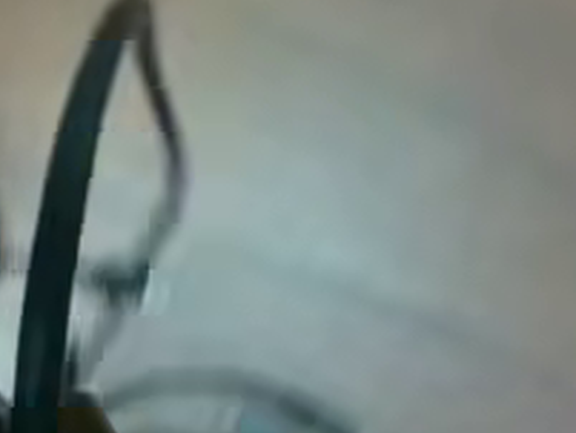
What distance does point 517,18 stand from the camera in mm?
513

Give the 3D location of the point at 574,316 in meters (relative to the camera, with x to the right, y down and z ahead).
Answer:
(0.129, 0.045, 0.494)

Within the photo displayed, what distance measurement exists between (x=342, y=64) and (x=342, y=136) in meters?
0.038

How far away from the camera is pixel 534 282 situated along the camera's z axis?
1.618ft

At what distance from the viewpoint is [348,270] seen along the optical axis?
1.575 ft

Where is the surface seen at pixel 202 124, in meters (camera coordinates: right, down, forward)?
(-0.044, -0.047, 0.479)

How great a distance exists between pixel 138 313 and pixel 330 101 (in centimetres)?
14.5

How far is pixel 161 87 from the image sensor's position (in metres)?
0.478

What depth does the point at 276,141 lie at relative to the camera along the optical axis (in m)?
0.484

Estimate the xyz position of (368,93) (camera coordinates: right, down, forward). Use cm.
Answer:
(3.9, -6.3, 49.5)

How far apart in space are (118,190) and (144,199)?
1.4cm

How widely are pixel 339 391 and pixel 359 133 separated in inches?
4.95

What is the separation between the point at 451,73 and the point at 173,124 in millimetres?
144

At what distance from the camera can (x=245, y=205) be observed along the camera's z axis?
0.477 metres

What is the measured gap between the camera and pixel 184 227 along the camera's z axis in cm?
47.0

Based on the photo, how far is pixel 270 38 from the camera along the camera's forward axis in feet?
1.612

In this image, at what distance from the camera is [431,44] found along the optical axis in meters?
0.504
